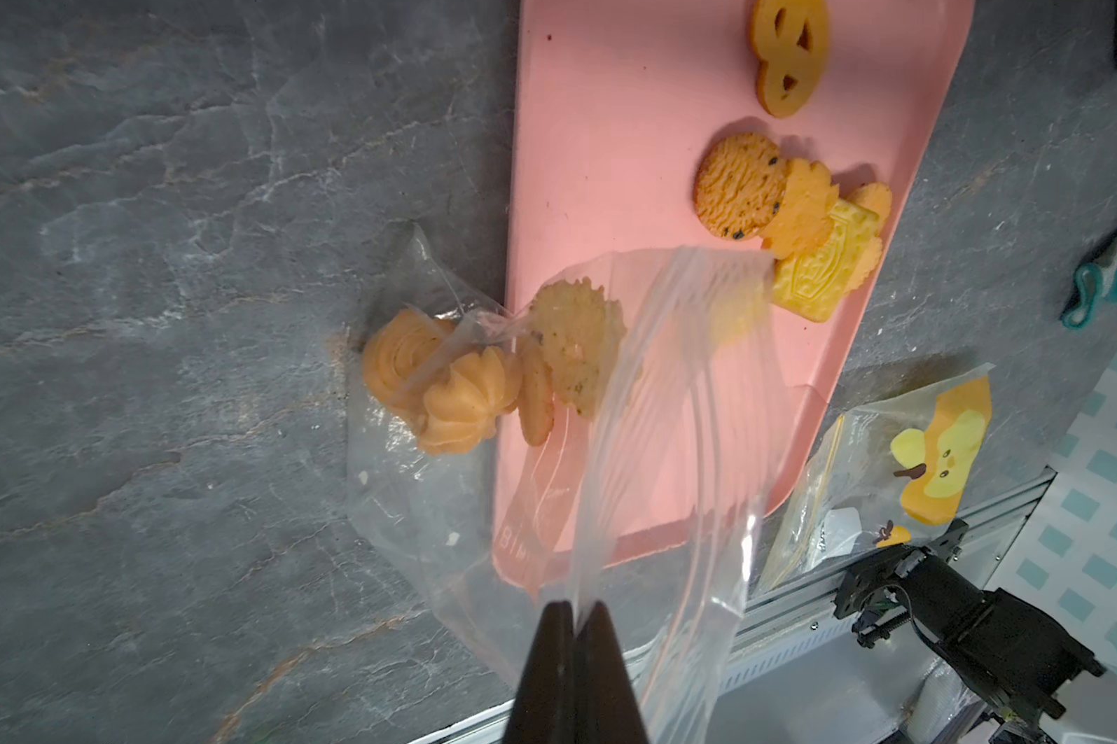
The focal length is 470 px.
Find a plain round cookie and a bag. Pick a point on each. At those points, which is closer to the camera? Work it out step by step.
Plain round cookie: at (741, 174), depth ~ 20.1 cm
Bag: at (503, 524), depth ~ 24.1 cm
Comparison: 20.1 < 24.1
Closer to the camera: plain round cookie
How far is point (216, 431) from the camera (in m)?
0.171
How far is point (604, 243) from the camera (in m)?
0.201
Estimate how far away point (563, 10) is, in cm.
15.8
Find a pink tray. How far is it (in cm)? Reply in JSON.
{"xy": [639, 66], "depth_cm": 17.6}
